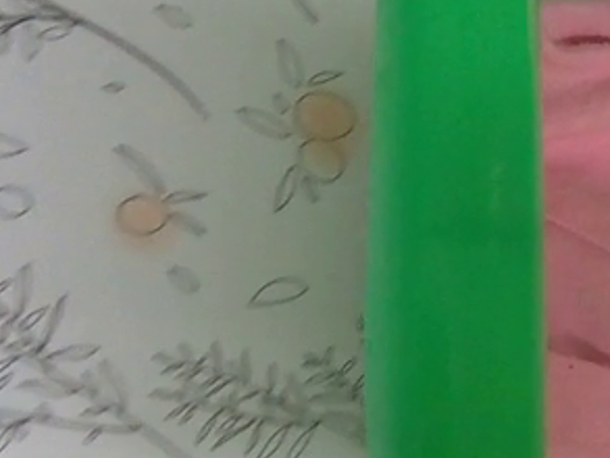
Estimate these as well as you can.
the depth at the spot at (315, 117) (inches)? Leave out the unit.
6.9

please estimate depth for the spot at (398, 90)
Report lengths in inches. Leave out the unit.
2.8

How far from the camera would you say the spot at (332, 96) is (inches)? Leave out the unit.
7.0

Can you tell how far the spot at (346, 217) is from the camera (inches)? Leave out the unit.
6.7

How far into the scene is the spot at (359, 78), counting from the camera (inches)? Leave out the unit.
7.1

The spot at (159, 78) is how far from the spot at (332, 96) (inches)? Leave out the unit.
1.4

depth from camera for the spot at (159, 78)
Report lengths in inches. Leave out the unit.
6.7

how far between the spot at (315, 117) and the spot at (346, 217)
Report lengths in inches. Leave out the unit.
0.9

